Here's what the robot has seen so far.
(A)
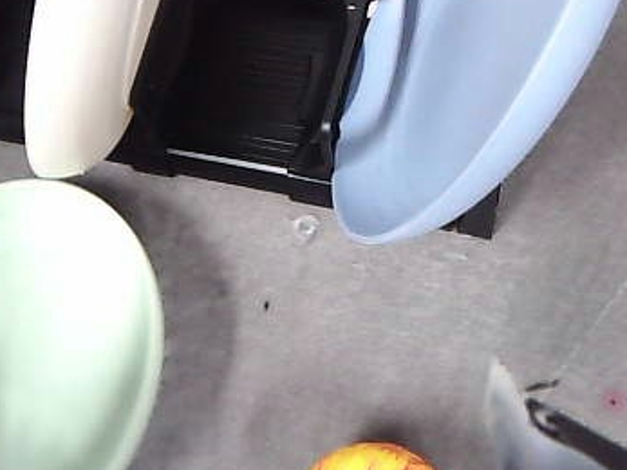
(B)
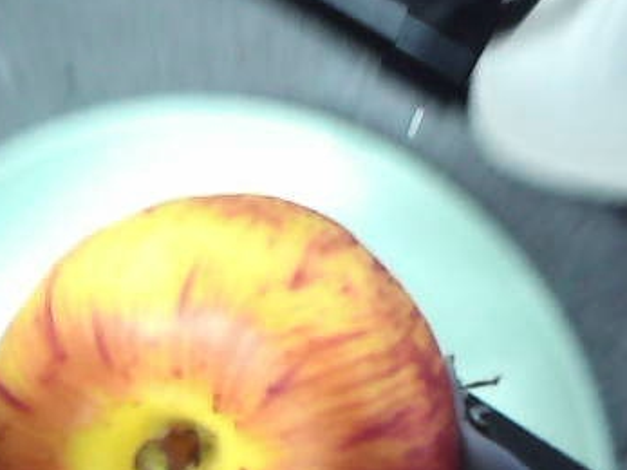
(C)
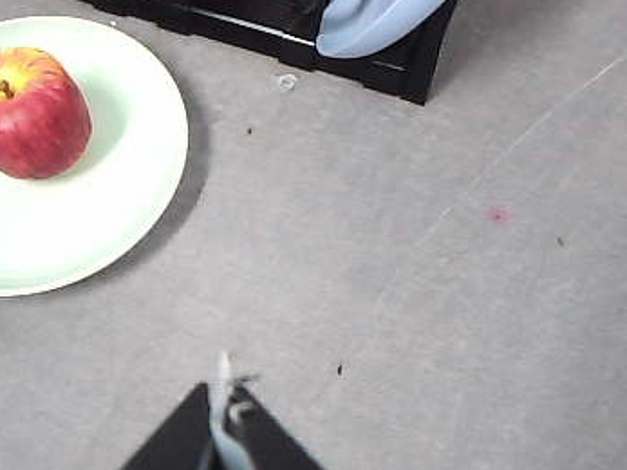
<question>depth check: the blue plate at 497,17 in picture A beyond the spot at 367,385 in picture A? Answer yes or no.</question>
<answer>no</answer>
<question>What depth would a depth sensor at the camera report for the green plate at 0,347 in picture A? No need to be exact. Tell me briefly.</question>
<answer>Somewhere near 0.41 m.</answer>
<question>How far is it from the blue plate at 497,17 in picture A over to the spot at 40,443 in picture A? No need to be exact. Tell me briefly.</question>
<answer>roughly 0.29 m</answer>
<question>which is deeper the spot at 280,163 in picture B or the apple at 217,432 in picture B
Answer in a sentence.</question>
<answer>That would be the spot at 280,163 in picture B.</answer>
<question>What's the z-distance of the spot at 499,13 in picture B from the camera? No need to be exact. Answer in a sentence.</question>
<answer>The depth is 0.23 m.</answer>
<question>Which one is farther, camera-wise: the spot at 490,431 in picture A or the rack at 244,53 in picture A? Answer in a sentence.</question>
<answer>My answer is the rack at 244,53 in picture A.</answer>
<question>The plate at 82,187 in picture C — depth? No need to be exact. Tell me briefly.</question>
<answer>Looks like 0.49 m.</answer>
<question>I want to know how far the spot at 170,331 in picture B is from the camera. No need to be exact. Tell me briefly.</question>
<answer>Around 0.10 m.</answer>
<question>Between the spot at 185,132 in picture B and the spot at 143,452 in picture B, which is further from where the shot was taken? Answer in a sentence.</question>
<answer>The spot at 185,132 in picture B sits farther back.</answer>
